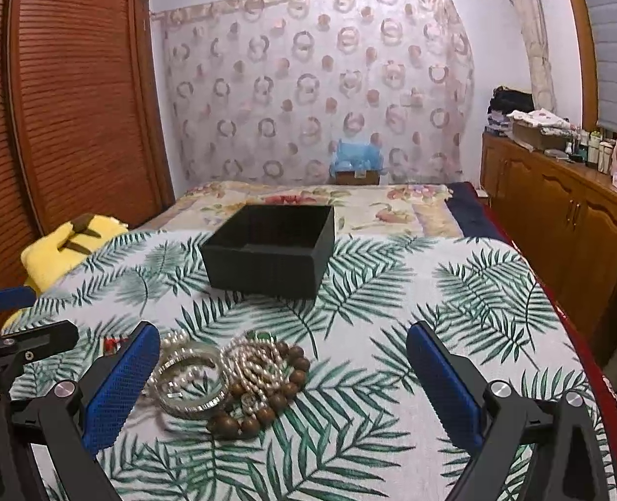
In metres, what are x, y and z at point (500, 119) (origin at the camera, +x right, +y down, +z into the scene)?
(1.368, -0.896, 1.667)

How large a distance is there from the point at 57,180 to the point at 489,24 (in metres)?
2.746

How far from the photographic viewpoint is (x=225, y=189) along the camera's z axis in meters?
1.500

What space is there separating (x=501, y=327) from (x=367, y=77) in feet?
6.802

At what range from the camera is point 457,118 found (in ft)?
6.115

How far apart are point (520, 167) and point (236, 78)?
202.5cm

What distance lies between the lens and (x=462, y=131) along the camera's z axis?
190.6 cm

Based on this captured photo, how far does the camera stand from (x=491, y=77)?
166.7 centimetres

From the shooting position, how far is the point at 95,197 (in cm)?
95.9

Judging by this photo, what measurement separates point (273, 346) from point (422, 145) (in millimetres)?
2131

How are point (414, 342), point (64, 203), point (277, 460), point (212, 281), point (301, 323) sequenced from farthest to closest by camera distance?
point (64, 203) > point (212, 281) > point (301, 323) > point (277, 460) > point (414, 342)

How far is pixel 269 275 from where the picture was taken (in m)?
0.311

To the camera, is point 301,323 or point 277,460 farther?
point 301,323

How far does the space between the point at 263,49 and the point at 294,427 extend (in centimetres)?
228.2

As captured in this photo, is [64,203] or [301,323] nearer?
[301,323]

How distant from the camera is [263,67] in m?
1.884

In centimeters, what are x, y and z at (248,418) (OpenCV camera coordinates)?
(-4.0, 11.8, 18.6)

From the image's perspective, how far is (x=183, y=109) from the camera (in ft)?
6.795

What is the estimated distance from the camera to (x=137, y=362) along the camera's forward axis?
8.7 cm

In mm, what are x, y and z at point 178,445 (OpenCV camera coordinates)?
(-91, 143, 171)

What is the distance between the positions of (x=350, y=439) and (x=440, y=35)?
235.6 cm

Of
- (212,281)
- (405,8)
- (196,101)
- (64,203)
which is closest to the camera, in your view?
(212,281)

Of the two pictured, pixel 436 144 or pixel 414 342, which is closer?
pixel 414 342
